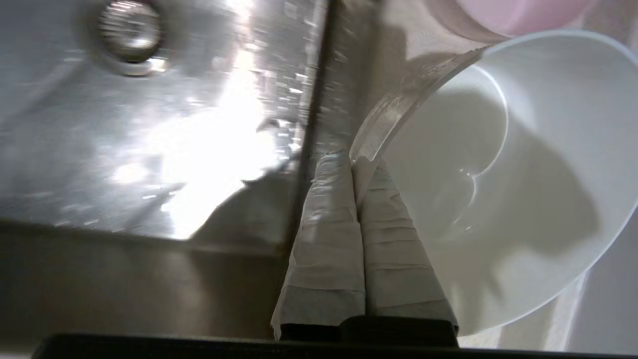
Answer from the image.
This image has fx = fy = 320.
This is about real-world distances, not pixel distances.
Question: Can you measure the spot at (248, 273) to the spot at (268, 280)? No need to be exact.
Answer: About 3 centimetres

Question: Any idea how far the spot at (208, 256) is from the spot at (298, 186)? No need to be exact.
Answer: About 15 centimetres

Question: Range to the spot at (42, 238)? No need to be exact.
Answer: About 40 centimetres

Question: For the log: distance between the spot at (42, 238) and the spot at (235, 273)? No need to be exact.
Answer: About 24 centimetres

Question: Is the gap between the camera and the spot at (298, 186) smaller than 30 centimetres? Return a boolean.
Answer: False

Question: Checking: how far is the spot at (248, 273) from my camera right now? No need to be exact.
Answer: About 41 centimetres

